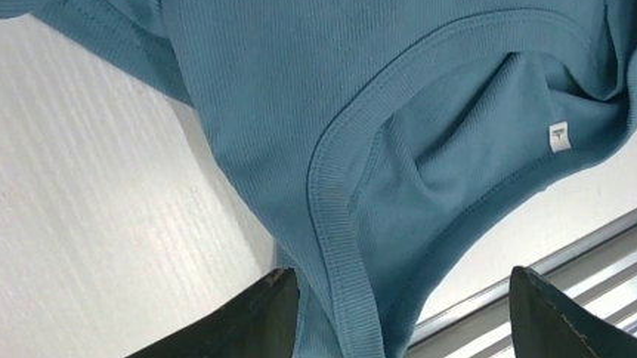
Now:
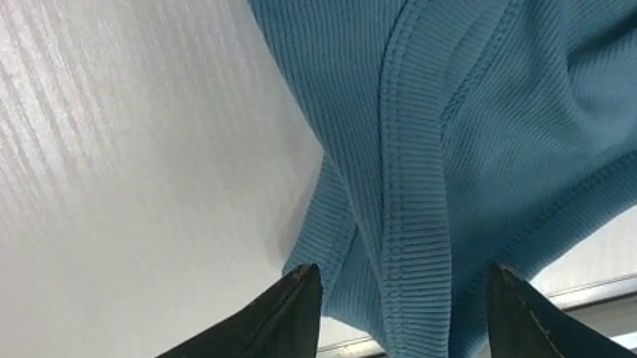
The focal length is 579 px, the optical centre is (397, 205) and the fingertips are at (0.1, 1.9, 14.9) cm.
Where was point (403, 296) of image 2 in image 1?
[350, 328]
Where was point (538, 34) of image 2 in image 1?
[395, 153]
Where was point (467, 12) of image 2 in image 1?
[351, 149]
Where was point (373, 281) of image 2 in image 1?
[329, 324]
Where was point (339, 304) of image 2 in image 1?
[306, 347]
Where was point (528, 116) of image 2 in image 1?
[399, 200]
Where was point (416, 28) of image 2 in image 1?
[322, 164]
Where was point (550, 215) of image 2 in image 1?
[427, 258]
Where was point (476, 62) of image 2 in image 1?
[361, 175]
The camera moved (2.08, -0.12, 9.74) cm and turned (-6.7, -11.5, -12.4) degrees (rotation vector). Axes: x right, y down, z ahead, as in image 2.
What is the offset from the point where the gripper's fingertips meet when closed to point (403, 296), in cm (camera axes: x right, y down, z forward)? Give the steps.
In image 1: (350, 328)
Lens distortion: small
Corrected for the turn = (350, 328) rotated by (6.7, 11.5, 12.4) degrees = (448, 259)
Shift in x = 448 - 403 = 45 px
Pixels from centre = 448 - 397 = 51 px
Depth = (focal length * move right - pixels from centre * move ahead) / shift = (579 * 2.08 - 51 * 9.74) / 45 = (1204.32 - 496.74) / 45 = 707.58 / 45 = 15.7 cm
Right of the camera = (x - centre x) * depth / focal length = (403 - 397) * 15.7 / 579 = 0.2 cm
Down from the camera = (y - centre y) * depth / focal length = (296 - 205) * 15.7 / 579 = 2.5 cm
From the fingertips = (right, down, depth) - fingertips = (0.2, 2.5, 15.7) - (0.1, 1.9, 14.9) = (0.1, 0.6, 0.8) cm
Would closing now pinch that exact spot? yes
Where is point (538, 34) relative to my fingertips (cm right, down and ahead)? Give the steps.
In image 1: (395, 153)
Lens distortion: small
Corrected for the turn = (395, 153) rotated by (6.7, 11.5, 12.4) degrees = (532, 96)
Shift in y = 96 - 34 = 62 px
Pixels from centre = 96 - 205 = -109 px
Depth = (focal length * move down - pixels from centre * move ahead) / shift = (579 * (-0.12) - (-109) * 9.74) / 62 = (-69.48 - (-1061.66)) / 62 = 992.18 / 62 = 16.0 cm
Right of the camera = (x - centre x) * depth / focal length = (538 - 397) * 16.0 / 579 = 3.9 cm
Down from the camera = (y - centre y) * depth / focal length = (34 - 205) * 16.0 / 579 = -4.7 cm
From the fingertips = (right, down, depth) - fingertips = (3.9, -4.7, 16.0) - (0.1, 1.9, 14.9) = (3.8, -6.6, 1.1) cm
Would closing now pinch that exact spot? no
